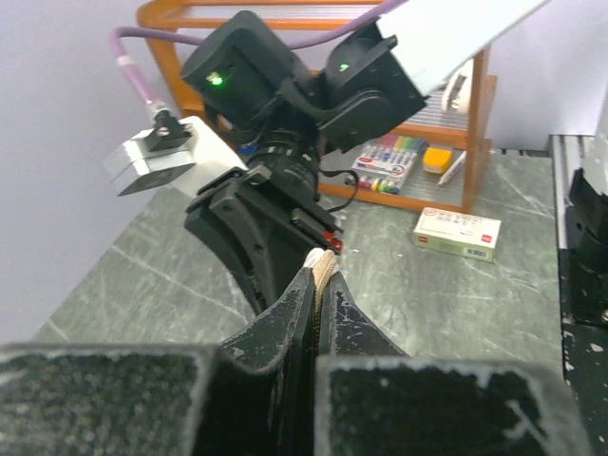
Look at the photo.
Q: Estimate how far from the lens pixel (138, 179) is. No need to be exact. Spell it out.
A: Twenty-five centimetres
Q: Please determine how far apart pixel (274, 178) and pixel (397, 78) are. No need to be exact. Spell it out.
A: Eleven centimetres
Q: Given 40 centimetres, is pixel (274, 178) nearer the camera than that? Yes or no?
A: Yes
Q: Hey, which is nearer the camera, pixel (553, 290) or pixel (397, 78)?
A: Pixel (397, 78)
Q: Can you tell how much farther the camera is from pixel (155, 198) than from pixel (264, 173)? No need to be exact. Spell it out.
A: Fifty-five centimetres
